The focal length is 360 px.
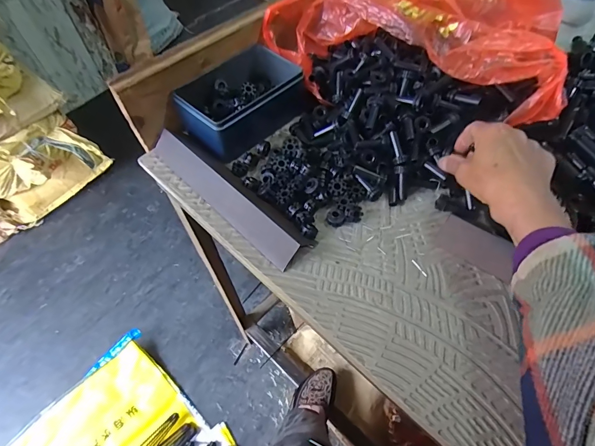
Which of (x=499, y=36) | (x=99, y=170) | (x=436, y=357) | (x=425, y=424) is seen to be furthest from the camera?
(x=99, y=170)

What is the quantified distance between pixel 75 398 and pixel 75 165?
2.982ft

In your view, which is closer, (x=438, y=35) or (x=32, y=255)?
(x=438, y=35)

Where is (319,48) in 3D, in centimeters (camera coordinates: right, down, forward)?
(3.2, -25.6, 52.8)

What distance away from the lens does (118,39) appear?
6.216 ft

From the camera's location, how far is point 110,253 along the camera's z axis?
1.370 meters

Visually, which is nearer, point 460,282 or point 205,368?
point 460,282

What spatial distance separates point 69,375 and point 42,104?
98.8 centimetres

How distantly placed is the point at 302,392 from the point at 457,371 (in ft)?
2.139

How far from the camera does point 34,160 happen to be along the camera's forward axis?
4.392 feet

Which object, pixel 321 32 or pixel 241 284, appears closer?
pixel 321 32

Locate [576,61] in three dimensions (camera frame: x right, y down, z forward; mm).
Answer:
(402, -233, 518)

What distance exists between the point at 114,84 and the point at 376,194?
0.314m

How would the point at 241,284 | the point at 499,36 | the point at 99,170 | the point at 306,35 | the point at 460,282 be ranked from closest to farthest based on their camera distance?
the point at 460,282, the point at 499,36, the point at 306,35, the point at 241,284, the point at 99,170

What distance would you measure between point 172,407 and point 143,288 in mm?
430

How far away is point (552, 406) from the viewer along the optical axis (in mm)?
220

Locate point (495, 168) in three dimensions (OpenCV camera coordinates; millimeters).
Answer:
(171, -47, 312)

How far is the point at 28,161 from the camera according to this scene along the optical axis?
4.340 feet

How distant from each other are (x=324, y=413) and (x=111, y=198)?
4.117 ft

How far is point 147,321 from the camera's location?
119.7cm

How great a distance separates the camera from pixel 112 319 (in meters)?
1.223

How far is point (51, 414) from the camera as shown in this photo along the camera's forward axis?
103.4 centimetres

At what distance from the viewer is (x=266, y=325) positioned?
117.3 cm
